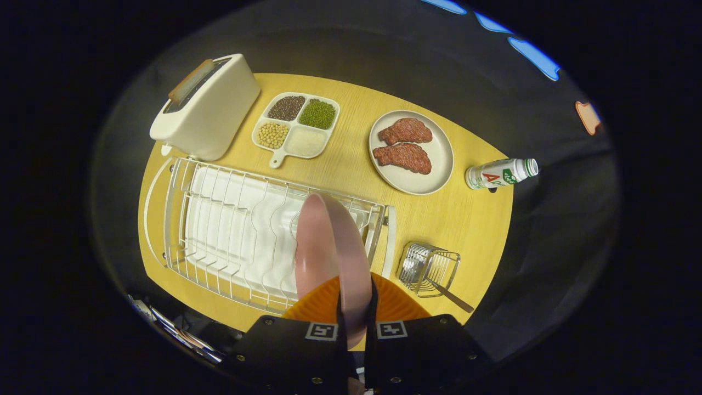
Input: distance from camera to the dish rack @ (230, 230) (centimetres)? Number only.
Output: 28
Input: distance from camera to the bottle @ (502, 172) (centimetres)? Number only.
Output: 28
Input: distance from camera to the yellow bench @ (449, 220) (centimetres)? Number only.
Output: 38
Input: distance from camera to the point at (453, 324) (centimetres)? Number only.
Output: 6
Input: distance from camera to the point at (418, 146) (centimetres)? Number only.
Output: 35
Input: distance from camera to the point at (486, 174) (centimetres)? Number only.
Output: 33
